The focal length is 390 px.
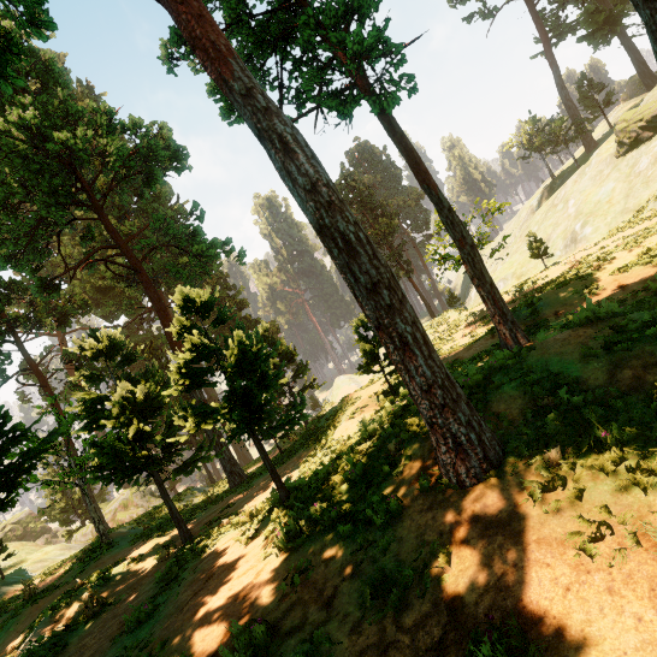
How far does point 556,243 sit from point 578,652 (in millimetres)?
42402

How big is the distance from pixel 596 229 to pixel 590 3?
33882 mm

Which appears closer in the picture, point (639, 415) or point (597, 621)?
point (597, 621)

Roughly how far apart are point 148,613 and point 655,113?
47720mm

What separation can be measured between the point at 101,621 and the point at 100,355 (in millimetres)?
8349

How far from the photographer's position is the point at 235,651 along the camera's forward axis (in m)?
5.69

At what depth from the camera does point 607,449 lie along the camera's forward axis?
5.20 meters

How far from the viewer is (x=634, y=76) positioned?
64.7 metres

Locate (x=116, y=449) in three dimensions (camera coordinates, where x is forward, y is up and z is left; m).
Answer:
(13.03, -3.98, 7.05)

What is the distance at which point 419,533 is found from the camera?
5883 millimetres

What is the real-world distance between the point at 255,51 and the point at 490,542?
16.0m

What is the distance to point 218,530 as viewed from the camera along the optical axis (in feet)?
43.4

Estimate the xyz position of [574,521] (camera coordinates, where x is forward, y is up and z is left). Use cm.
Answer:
(456, -221, -283)

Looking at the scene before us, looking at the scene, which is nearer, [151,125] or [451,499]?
[451,499]

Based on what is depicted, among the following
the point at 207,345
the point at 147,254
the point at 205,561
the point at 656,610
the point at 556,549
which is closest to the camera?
the point at 656,610

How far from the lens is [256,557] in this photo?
885cm

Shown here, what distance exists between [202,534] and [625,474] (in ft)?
44.5

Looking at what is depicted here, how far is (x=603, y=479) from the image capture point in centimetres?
483

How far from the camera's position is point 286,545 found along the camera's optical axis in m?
8.14

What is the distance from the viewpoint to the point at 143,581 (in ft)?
41.8

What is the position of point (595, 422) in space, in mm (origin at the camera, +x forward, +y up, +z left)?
(5336, -1275, -3640)

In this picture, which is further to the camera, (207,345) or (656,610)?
(207,345)

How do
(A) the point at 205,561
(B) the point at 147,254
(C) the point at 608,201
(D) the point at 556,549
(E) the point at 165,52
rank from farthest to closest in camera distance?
(C) the point at 608,201
(B) the point at 147,254
(E) the point at 165,52
(A) the point at 205,561
(D) the point at 556,549
